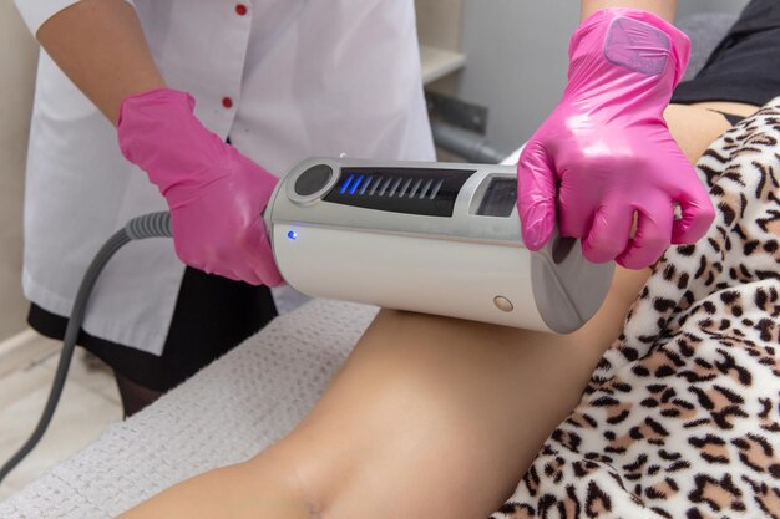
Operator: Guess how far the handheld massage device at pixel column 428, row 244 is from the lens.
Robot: Approximately 86.1 cm
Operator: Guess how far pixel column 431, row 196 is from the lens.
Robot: Approximately 87.1 cm
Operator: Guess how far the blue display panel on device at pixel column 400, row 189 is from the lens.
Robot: Approximately 89.0 cm
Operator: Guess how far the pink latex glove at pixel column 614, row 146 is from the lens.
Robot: Approximately 82.7 cm
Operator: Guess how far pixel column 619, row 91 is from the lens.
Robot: Approximately 87.3 cm
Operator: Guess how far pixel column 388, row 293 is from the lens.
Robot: Approximately 91.5 cm
